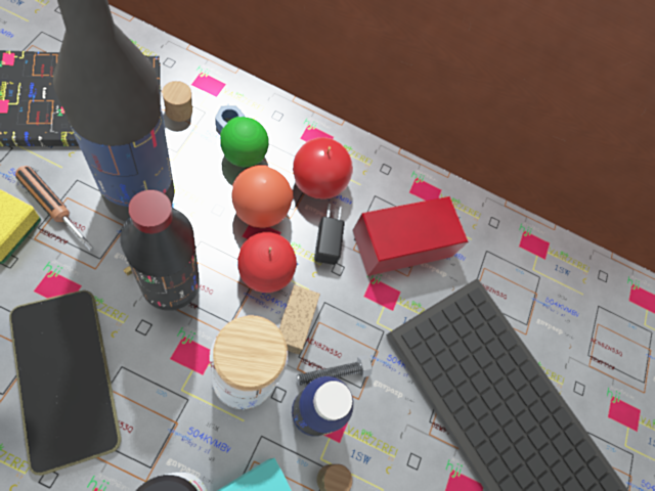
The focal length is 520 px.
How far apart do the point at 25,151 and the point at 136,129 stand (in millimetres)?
232

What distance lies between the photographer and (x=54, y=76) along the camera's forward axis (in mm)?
390

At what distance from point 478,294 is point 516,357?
0.078 meters

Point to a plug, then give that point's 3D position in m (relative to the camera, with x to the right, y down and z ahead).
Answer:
(330, 238), at (0.003, -0.007, 0.567)

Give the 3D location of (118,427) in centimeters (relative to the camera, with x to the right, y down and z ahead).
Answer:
(-19.1, 16.6, 47.4)

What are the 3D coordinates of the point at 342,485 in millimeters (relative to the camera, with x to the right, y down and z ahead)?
(13, 214, 463)

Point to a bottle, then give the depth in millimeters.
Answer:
(322,406), 426 millimeters

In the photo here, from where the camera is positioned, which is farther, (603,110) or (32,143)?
(603,110)

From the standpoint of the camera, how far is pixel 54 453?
1.493 feet

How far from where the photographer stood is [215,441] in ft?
1.609

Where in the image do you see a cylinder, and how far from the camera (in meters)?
(177, 100), 0.590 meters

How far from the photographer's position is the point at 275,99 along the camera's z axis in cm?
65.7

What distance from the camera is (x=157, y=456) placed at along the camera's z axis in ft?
1.563

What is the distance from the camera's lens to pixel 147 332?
1.697ft

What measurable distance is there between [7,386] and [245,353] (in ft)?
0.815

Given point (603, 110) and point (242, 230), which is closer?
point (242, 230)

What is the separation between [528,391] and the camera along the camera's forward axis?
0.550 meters

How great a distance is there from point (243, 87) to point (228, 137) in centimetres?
12.1

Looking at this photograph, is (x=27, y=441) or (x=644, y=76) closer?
(x=27, y=441)

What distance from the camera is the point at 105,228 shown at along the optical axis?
551mm

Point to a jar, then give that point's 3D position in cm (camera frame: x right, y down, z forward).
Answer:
[248,361], at (-6.0, 8.8, 39.5)
